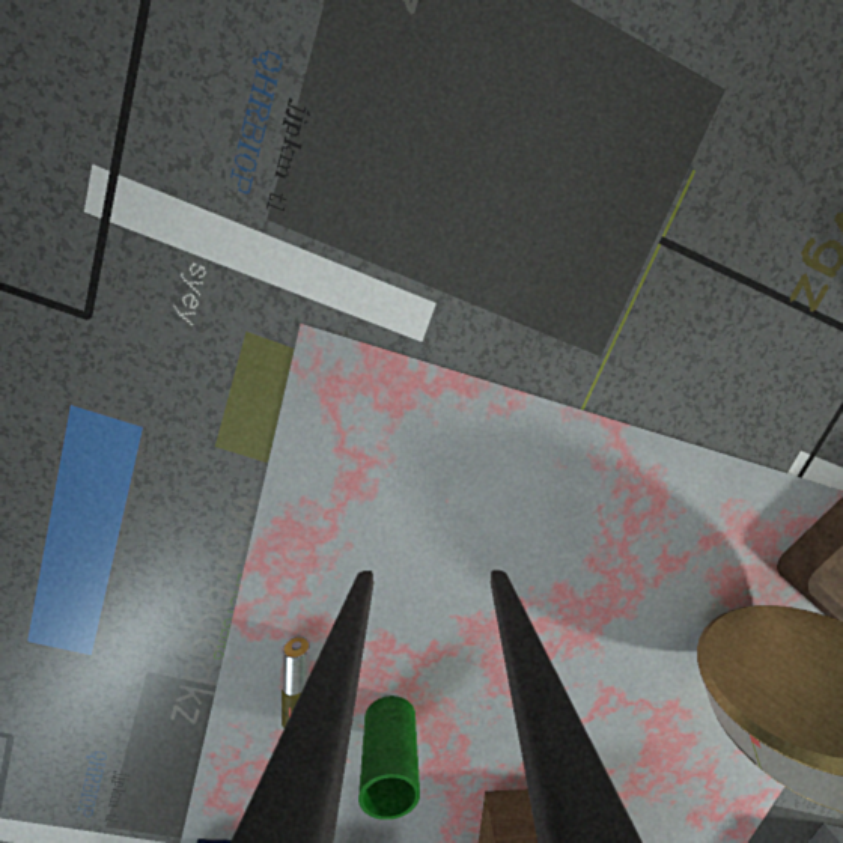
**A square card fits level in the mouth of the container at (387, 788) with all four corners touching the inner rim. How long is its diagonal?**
3 centimeters.

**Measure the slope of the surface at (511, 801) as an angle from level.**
90°.

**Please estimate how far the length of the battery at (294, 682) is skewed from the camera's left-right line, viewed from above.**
84°.

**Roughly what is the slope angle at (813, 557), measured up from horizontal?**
89°.

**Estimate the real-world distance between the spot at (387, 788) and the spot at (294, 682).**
8 centimeters.

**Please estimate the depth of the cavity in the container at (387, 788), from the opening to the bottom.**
4 centimeters.

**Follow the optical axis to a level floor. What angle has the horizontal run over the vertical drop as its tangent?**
14°.

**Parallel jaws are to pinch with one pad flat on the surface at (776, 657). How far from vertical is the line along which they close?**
90°.

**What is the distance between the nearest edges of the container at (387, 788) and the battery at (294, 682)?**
3 centimeters.

